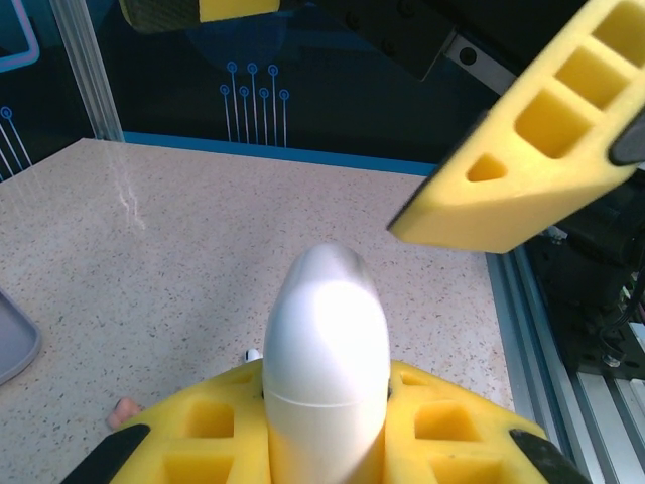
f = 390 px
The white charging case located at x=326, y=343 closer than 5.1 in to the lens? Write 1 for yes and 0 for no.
1
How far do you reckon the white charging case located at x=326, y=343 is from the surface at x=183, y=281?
~15.6 in
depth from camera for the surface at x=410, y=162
~27.3 in
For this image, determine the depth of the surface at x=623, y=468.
~10.9 in
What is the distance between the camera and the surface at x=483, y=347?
~14.2 in
